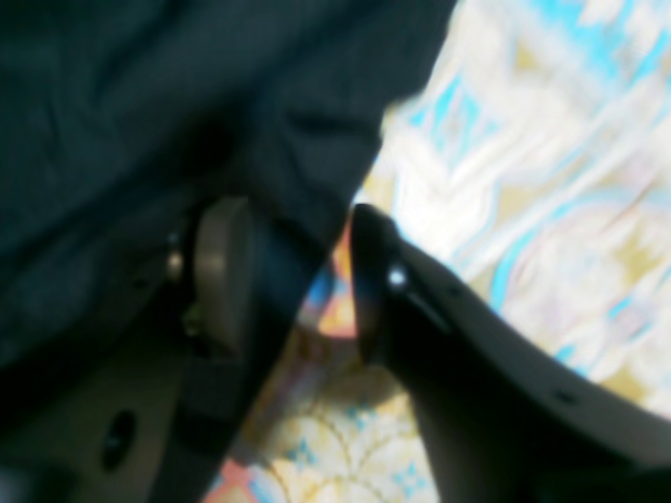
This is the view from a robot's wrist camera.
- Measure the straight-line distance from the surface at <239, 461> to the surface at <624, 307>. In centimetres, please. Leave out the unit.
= 15
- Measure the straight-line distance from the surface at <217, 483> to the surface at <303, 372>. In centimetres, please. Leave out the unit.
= 5
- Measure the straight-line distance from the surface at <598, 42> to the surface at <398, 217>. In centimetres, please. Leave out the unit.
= 9
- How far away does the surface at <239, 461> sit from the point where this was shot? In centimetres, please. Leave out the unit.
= 14
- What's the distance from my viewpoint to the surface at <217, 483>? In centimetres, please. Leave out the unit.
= 14
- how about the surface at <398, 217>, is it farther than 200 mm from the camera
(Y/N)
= N
